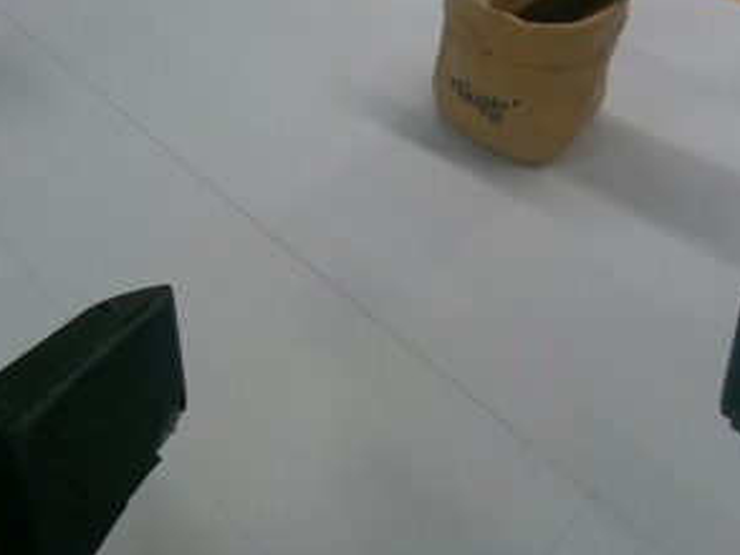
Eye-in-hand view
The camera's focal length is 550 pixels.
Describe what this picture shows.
A tan, sack-shaped container with dark lettering stands on a pale surface marked with thin lines, with dark gripper fingers visible at the left and right edges.

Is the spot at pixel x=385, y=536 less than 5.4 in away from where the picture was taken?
no

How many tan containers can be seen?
There is one tan container.

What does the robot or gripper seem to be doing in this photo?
It seems to be hovering with its jaws open and nothing held between them, perhaps about to reach for something.

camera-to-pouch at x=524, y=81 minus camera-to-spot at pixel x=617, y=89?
My estimate is -2.5 in.

